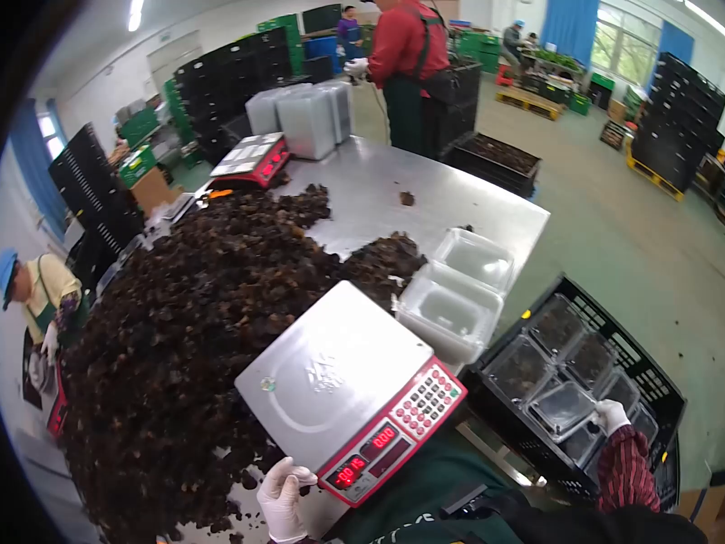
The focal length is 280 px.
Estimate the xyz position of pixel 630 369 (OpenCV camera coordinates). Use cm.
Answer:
(75.6, 27.9, 48.0)

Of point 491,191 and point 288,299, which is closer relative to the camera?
point 288,299

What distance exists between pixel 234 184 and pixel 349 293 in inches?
31.02

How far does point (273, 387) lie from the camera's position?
432 mm

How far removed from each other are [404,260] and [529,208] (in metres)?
0.47

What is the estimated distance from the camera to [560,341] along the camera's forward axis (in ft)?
1.84

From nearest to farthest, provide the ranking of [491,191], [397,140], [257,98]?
[491,191] < [257,98] < [397,140]

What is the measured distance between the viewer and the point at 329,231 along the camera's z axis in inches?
30.94

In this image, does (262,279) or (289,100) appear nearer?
(262,279)

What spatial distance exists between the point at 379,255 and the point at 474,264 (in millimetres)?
216

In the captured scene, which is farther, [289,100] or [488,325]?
[289,100]

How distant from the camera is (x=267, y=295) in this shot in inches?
24.04

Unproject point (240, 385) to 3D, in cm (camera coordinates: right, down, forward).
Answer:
(-23.0, 19.9, 44.3)

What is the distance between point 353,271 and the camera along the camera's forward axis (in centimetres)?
62.0

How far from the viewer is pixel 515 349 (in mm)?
573

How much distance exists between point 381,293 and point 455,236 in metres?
0.21

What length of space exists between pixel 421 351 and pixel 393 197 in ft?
1.76

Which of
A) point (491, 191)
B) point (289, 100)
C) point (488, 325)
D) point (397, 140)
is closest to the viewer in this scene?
point (488, 325)

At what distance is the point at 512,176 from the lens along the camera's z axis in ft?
5.08

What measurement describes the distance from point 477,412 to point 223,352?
657 mm

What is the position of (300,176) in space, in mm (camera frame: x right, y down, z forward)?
(-245, -364, 1004)

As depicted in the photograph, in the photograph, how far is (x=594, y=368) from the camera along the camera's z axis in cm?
49.4

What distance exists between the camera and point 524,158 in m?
1.61
